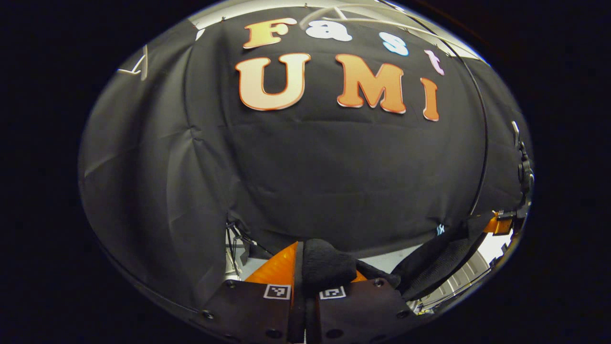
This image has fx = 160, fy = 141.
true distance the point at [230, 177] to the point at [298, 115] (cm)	46
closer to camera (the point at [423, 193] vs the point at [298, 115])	point at [298, 115]
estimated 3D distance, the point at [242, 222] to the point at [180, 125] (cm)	68
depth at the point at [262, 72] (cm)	48
